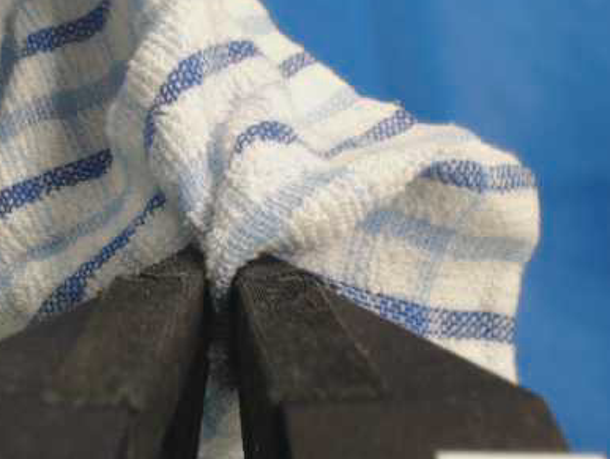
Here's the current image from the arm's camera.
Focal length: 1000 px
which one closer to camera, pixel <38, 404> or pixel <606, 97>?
Pixel <38, 404>
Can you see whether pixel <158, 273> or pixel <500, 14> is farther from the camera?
Pixel <500, 14>
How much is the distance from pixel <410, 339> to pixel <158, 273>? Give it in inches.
1.7 inches
